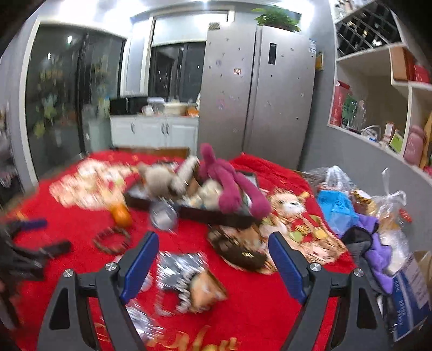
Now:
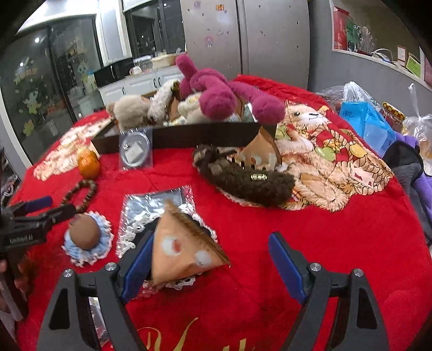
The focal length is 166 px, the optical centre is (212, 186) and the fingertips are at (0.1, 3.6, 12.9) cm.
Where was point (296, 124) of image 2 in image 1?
[278, 210]
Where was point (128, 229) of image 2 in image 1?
[165, 275]
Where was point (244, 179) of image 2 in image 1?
[238, 254]
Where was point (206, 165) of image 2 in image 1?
[217, 243]
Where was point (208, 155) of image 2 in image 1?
[219, 237]
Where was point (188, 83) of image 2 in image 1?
[206, 170]
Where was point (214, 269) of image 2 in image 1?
[219, 302]
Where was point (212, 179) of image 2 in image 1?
[218, 251]
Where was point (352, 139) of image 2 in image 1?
[318, 224]
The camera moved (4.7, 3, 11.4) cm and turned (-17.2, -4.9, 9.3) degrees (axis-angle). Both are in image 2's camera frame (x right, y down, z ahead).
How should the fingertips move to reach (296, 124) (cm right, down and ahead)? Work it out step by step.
Same point in image 1: (278, 210)
Lens distortion: too large to triangulate
Estimated depth ~ 26.6 cm
Right of the camera ~ 15.5 cm
Down from the camera ~ -11.6 cm
From the fingertips = (right, down, depth) - fingertips = (15.5, -11.6, 26.6) - (0.1, 3.6, 12.9) = (15.4, -15.2, 13.7) cm
Is that point where the fingertips would close? no
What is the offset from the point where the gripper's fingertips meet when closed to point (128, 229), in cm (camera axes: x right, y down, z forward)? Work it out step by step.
Same point in image 1: (165, 275)
Lens distortion: too large to triangulate
Estimated depth ~ 14.6 cm
Right of the camera ~ -8.3 cm
Down from the camera ~ 4.2 cm
From the fingertips = (right, down, depth) - fingertips = (-8.3, 4.2, 14.6) - (0.1, 3.6, 12.9) = (-8.4, 0.6, 1.7) cm
Is that point where the fingertips would close? no
